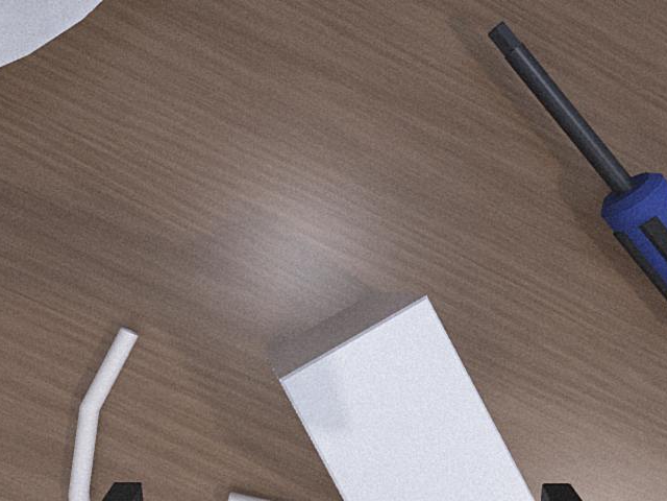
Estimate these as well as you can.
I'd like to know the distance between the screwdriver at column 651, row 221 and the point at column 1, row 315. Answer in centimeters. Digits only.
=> 21.4
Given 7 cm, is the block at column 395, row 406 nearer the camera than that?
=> No
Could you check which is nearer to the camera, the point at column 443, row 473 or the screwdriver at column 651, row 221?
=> point at column 443, row 473
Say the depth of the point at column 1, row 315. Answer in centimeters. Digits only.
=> 19.6
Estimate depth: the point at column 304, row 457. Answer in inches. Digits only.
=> 8.3
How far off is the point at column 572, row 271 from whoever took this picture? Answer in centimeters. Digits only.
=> 23.1
